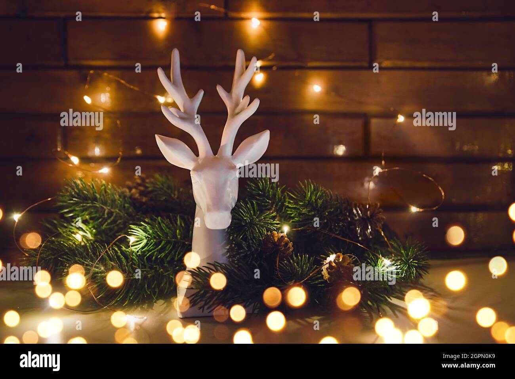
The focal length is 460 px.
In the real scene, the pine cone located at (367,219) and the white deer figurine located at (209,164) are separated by 21.1 cm, point to point.
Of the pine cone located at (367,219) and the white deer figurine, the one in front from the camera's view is the white deer figurine.
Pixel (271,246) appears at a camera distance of 48.8 cm.
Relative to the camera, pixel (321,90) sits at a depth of 64.9 cm.
